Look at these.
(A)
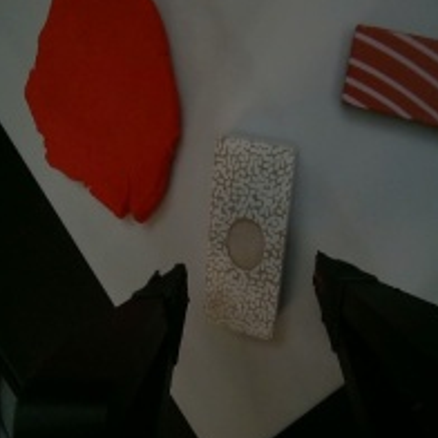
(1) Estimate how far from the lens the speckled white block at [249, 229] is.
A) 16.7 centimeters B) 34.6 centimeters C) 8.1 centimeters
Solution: A)
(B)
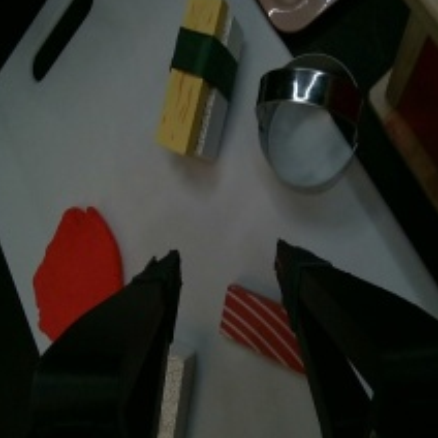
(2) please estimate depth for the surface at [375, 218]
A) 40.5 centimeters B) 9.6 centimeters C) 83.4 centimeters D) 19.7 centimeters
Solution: D)
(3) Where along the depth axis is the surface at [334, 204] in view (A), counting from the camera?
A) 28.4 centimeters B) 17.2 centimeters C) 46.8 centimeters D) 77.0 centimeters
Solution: B)
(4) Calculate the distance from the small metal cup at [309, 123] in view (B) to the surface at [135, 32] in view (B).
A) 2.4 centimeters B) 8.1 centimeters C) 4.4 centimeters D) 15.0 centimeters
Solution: D)
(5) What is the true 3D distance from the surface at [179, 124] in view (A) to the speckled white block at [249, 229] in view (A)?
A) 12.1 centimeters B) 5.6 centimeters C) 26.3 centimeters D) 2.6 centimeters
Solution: B)
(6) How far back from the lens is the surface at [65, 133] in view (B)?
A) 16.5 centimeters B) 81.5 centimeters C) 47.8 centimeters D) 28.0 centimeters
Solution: D)
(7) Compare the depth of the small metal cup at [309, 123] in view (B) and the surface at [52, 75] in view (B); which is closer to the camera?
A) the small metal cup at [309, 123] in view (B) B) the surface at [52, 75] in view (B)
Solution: A)
